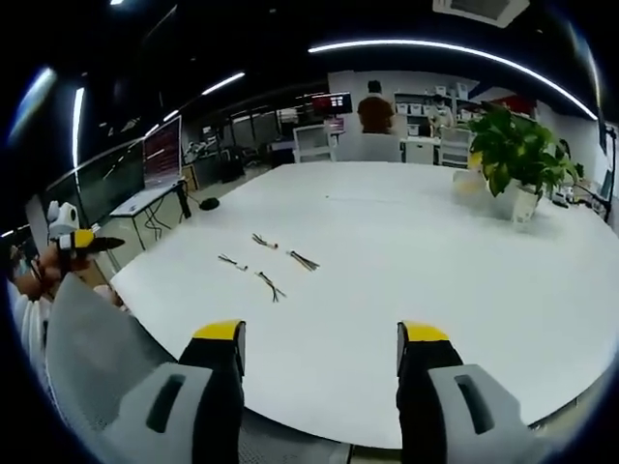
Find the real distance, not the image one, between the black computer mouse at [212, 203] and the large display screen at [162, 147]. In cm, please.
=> 34.3 centimeters.
